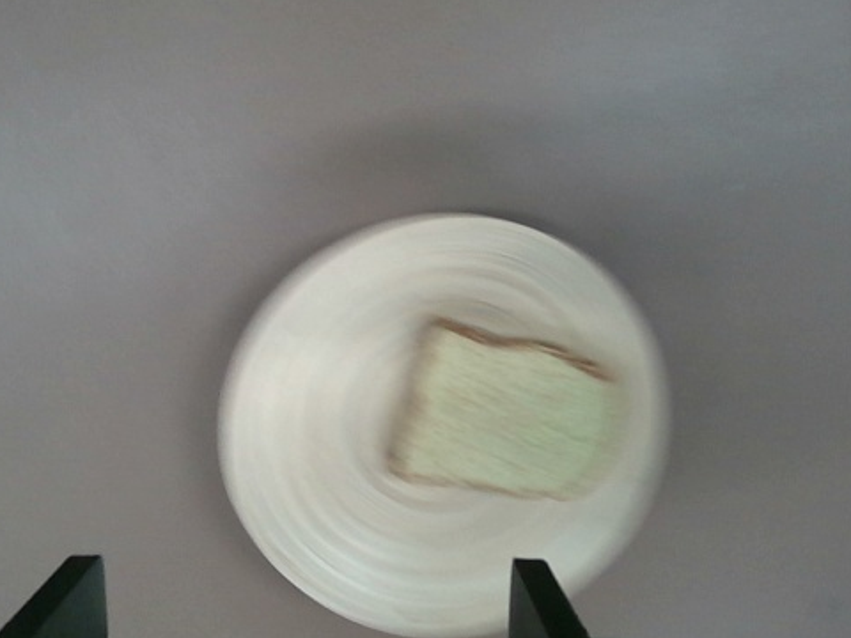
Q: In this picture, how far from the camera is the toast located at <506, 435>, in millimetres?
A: It's roughly 475mm from the lens.
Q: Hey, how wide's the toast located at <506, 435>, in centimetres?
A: Maybe 15.2cm.
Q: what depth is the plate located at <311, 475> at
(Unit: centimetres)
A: Maybe 48.1cm.
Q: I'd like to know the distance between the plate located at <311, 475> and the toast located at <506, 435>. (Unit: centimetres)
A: Looks like 13.8cm.
